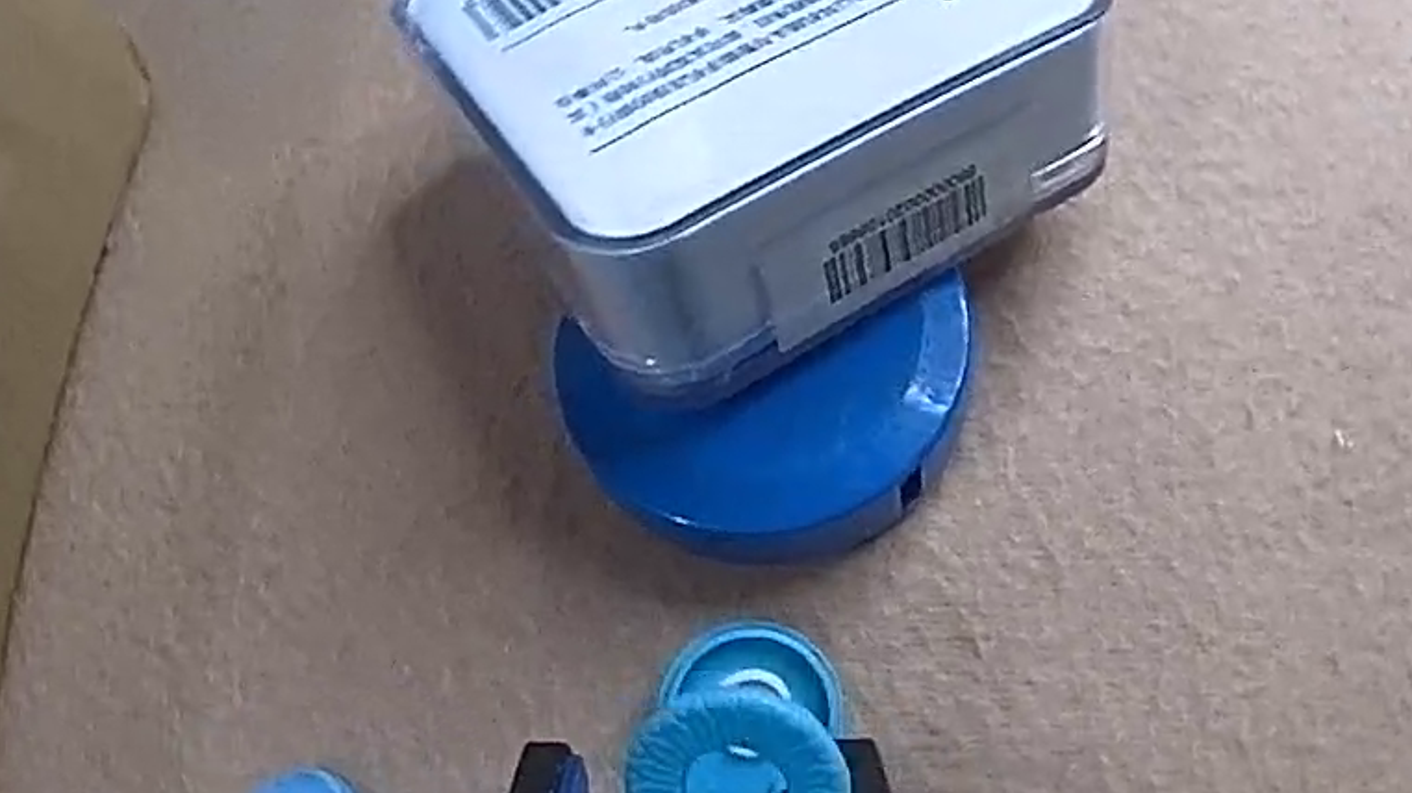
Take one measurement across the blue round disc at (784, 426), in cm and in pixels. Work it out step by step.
True size ≈ 4.4 cm
Opposite edges: (574, 454), (963, 403)
Apparent size = sqrt((963 - 574)^2 + (454 - 403)^2) = 392 px
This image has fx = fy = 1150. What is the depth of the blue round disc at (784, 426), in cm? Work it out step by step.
Depth = focal length * true size / apparent size = 1150 * 4.4 / 392 = 12.9 cm
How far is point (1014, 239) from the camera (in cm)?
14.1
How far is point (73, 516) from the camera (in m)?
0.16
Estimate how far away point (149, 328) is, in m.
0.17
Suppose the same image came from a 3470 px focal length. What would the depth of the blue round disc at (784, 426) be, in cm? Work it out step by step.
Depth = focal length * true size / apparent size = 3470 * 4.4 / 392 = 38.9 cm
